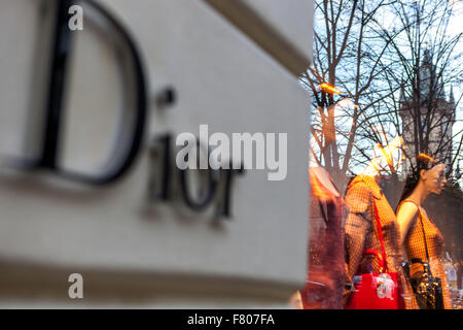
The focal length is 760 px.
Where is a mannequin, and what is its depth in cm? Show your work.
Position in the image: (368, 229)
Edges: (377, 146), (403, 307)
Apparent size = sqrt((403 - 377)^2 + (307 - 146)^2) = 163 px
Real size ≈ 84.0 cm
Distance from the camera = focal length * real size / apparent size = 760 * 84.0 / 163 = 391.7 cm
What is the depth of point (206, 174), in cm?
224.6
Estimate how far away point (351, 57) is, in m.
5.26
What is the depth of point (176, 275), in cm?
216.5
